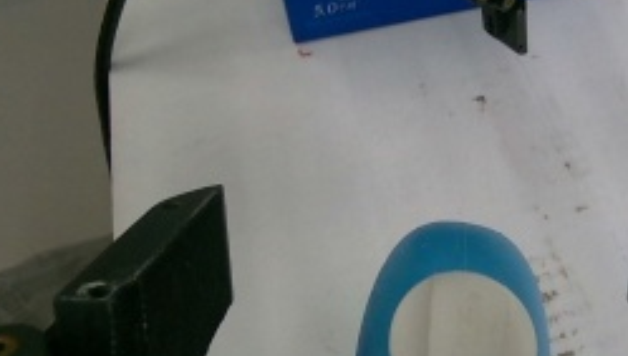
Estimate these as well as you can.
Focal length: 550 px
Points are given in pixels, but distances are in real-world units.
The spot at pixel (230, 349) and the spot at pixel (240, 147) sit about 14 cm from each other.
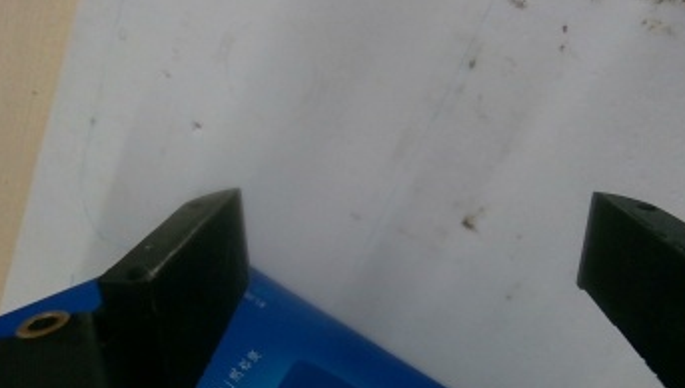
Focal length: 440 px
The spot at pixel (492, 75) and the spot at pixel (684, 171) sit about 9 cm from each other.
